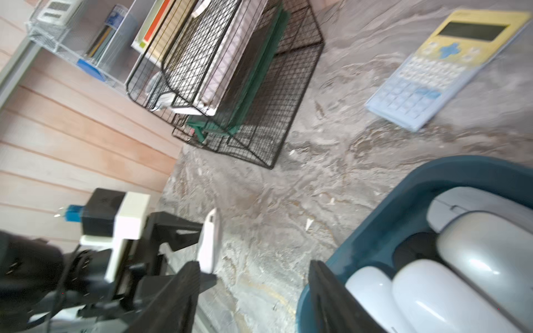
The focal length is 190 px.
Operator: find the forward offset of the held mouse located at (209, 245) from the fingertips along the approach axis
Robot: 8.3 cm
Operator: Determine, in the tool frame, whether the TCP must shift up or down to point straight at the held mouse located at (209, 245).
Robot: down
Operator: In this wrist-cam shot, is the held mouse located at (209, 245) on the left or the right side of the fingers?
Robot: left
